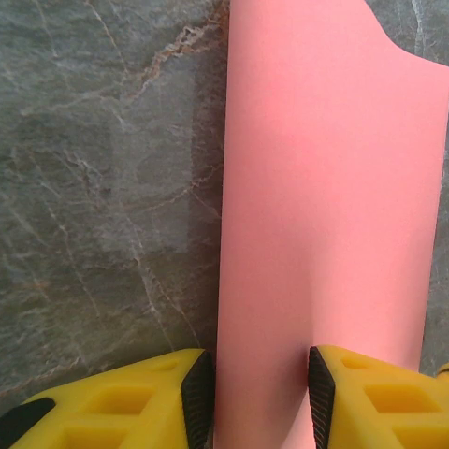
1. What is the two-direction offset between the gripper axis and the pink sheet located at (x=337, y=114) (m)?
0.020 m to the right and 0.056 m up.
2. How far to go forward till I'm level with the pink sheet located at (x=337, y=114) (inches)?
Roughly 1.2 in.
